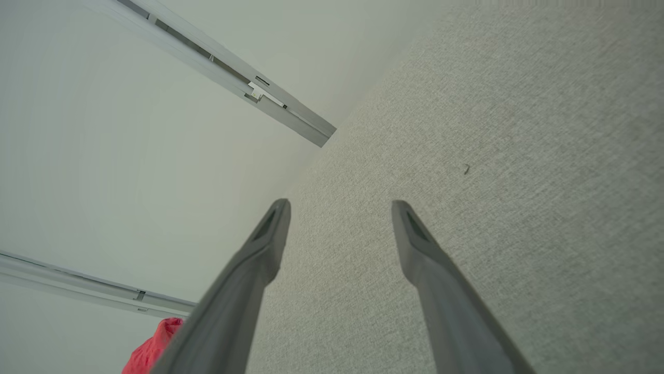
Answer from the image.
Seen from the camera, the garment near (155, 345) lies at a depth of 41 cm.
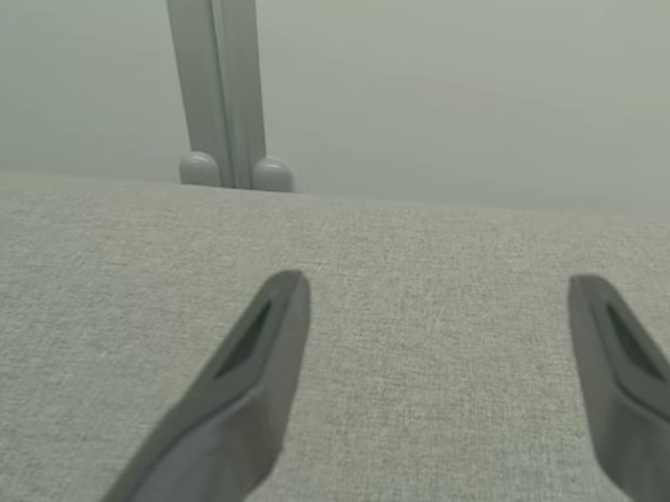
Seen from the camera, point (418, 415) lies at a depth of 23 cm.
